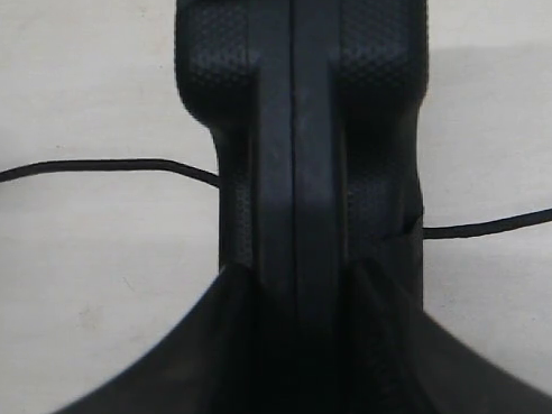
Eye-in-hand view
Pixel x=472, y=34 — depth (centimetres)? 31.9
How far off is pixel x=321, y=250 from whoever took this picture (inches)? 4.1
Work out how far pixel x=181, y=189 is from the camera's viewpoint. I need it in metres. 0.354
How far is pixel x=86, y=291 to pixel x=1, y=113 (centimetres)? 14.1
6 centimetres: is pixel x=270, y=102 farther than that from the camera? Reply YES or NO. YES
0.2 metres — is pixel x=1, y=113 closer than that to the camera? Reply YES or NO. NO
